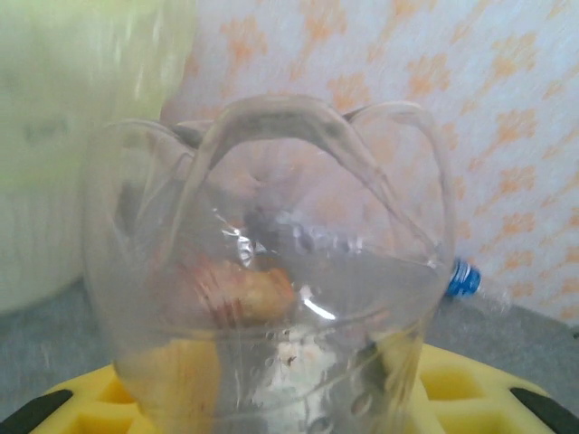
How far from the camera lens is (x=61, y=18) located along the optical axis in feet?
0.496

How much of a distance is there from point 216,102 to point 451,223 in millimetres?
405

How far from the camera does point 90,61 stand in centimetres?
17.2

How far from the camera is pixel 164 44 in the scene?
0.218 m

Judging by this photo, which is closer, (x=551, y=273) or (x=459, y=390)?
(x=459, y=390)

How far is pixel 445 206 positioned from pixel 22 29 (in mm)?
542

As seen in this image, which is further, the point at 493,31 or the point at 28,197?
the point at 493,31

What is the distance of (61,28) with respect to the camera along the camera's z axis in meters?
0.154

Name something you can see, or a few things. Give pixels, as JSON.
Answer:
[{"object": "clear unlabelled plastic bottle", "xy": [271, 270]}]

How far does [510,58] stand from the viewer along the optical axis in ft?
1.325

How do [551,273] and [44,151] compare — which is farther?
[551,273]

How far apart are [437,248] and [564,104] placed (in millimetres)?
258

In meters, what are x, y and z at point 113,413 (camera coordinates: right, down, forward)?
(-0.029, 0.033, 0.059)

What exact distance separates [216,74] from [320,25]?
0.142 meters

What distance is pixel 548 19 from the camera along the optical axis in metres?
0.375

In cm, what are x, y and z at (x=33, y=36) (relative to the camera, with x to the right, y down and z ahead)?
(-10.5, -7.6, 14.7)

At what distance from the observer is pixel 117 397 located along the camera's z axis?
0.237 ft

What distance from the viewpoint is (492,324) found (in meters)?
0.640
